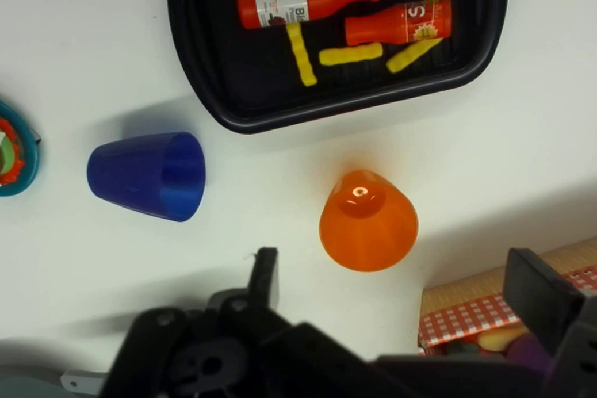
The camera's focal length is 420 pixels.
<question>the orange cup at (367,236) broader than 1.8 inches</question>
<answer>Yep</answer>
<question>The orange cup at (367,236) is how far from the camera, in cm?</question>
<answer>It's 35.3 centimeters away.</answer>
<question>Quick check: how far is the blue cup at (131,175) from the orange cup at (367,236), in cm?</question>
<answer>Best guess: 19.9 centimeters.</answer>
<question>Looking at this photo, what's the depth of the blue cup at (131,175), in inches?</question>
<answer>About 13.5 inches.</answer>
